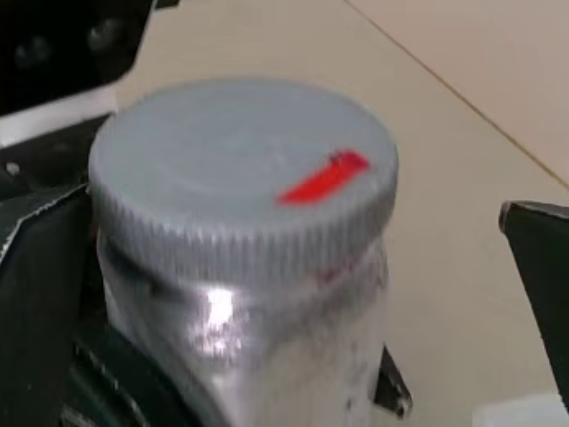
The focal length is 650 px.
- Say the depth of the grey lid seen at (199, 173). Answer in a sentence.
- I'd estimate 3.5 in.
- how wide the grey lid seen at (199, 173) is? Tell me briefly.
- Best guess: 1.7 in.
